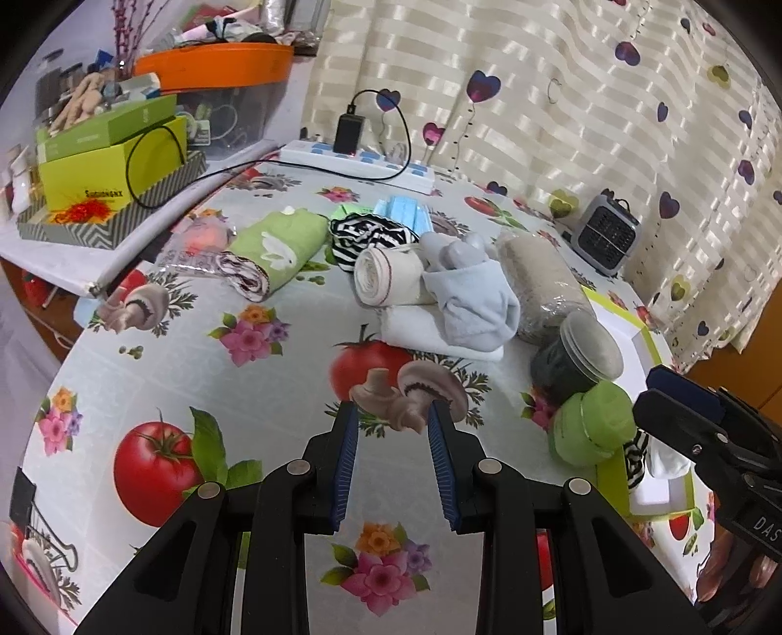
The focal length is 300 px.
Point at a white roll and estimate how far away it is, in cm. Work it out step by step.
Position in the image: (386, 276)
Edge pixels: (391, 248), (396, 304)
Apparent size = sqrt((396 - 391)^2 + (304 - 248)^2) = 56 px
Physical size: about 4.2 cm
Depth = focal length * physical size / apparent size = 300 * 4.2 / 56 = 22.5 cm
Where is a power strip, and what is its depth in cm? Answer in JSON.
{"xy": [365, 164], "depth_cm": 41.6}
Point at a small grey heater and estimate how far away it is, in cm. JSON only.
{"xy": [604, 237], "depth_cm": 43.2}
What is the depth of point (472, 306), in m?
0.195
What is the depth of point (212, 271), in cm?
21.4
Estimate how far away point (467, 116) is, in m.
0.432
